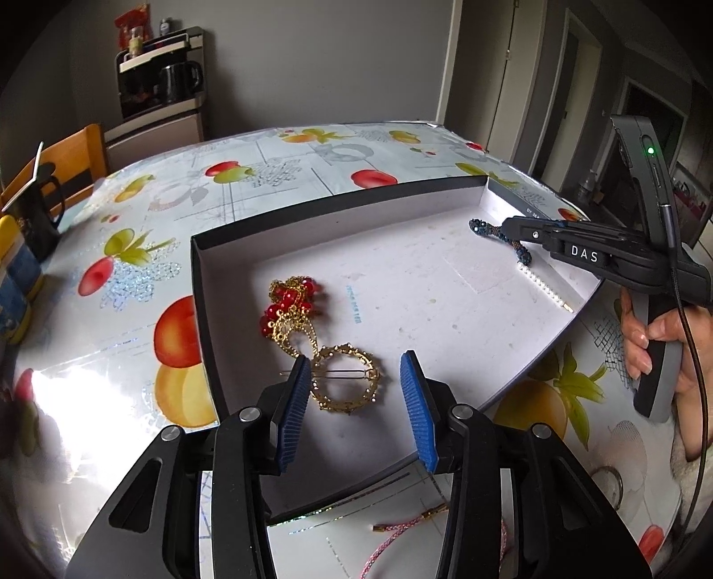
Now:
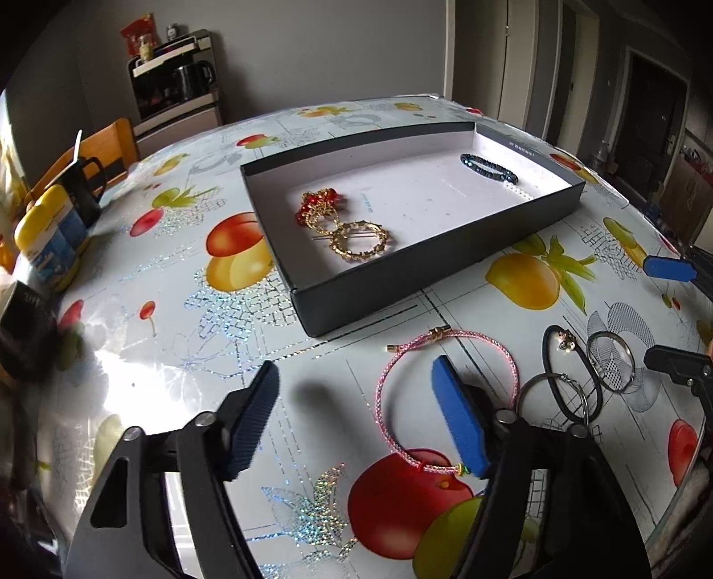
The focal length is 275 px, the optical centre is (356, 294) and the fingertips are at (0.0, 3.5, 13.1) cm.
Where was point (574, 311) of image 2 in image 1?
[576, 450]
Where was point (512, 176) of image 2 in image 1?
[525, 254]
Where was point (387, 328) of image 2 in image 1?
[374, 503]
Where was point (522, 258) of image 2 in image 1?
[534, 387]
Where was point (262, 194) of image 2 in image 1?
[220, 272]
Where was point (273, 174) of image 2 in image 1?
[235, 246]
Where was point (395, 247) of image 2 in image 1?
[388, 388]
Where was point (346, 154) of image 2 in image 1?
[331, 220]
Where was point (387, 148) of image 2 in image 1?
[381, 211]
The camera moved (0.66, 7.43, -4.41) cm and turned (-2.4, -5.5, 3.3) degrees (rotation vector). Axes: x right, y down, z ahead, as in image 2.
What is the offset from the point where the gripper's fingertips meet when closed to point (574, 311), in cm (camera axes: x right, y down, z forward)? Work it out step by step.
In image 1: (576, 450)
Lens distortion: too large to triangulate
Estimated depth ~ 14.4 cm
Right of the camera ~ 14.8 cm
Down from the camera ~ 1.2 cm
Offset = (right, down, depth) - fingertips = (14.8, 1.2, 14.4) - (0.0, 3.5, 13.1) = (14.8, -2.3, 1.3) cm
Would closing now pinch that exact spot? no
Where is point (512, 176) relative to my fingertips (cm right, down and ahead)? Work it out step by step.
In image 1: (525, 254)
Lens distortion: too large to triangulate
Estimated depth ~ 24.4 cm
Right of the camera ~ 16.9 cm
Down from the camera ~ -12.8 cm
Offset = (right, down, depth) - fingertips = (16.9, -12.8, 24.4) - (0.0, 3.5, 13.1) = (16.9, -16.3, 11.3) cm
Would closing now pinch that exact spot? no
